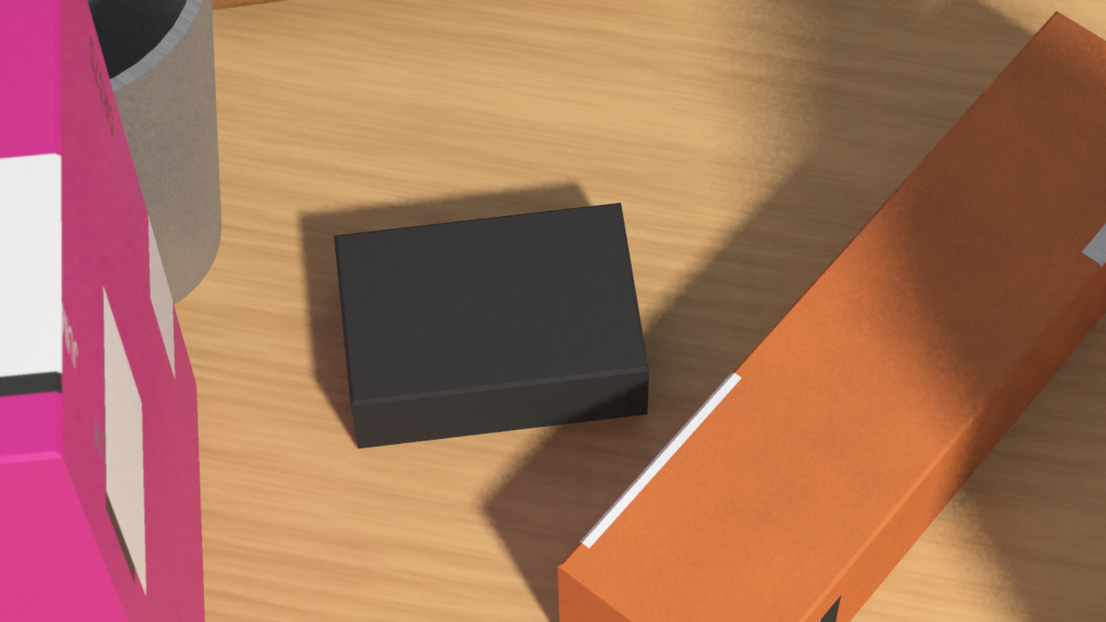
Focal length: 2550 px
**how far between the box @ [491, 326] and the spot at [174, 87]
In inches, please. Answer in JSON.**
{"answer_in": 3.5}

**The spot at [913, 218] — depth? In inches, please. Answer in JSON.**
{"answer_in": 21.3}

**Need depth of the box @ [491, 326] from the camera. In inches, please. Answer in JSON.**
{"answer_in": 21.6}

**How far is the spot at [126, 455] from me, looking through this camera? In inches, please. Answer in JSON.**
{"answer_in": 17.3}

